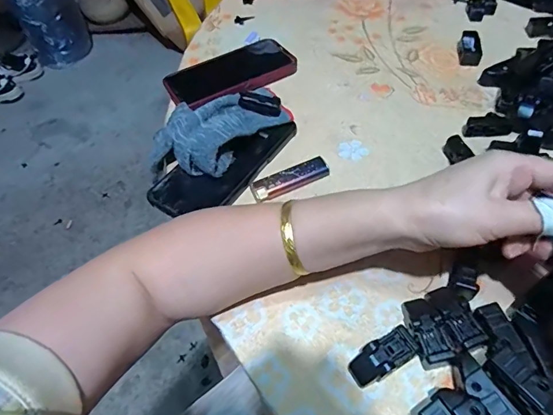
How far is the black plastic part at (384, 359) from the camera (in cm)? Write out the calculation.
Opposite edges: (351, 376), (413, 338)
Actual span ≈ 5.2 cm
Apparent span = √((413 − 351)² + (376 − 338)²) = 73 px
Focal length ≈ 400 px
Depth = focal length × actual span ÷ apparent span = 400 × 5.2 ÷ 73 = 28.5 cm
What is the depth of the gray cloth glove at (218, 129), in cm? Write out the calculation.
Opposite edges: (165, 123), (288, 122)
Actual span ≈ 12.9 cm
Apparent span = √((288 − 165)² + (123 − 122)²) = 123 px
Depth = focal length × actual span ÷ apparent span = 400 × 12.9 ÷ 123 = 42.0 cm
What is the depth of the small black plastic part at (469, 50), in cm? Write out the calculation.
Opposite edges: (469, 30), (469, 66)
Actual span ≈ 4.5 cm
Apparent span = 66 − 30 = 36 px
Depth = focal length × actual span ÷ apparent span = 400 × 4.5 ÷ 36 = 50.0 cm
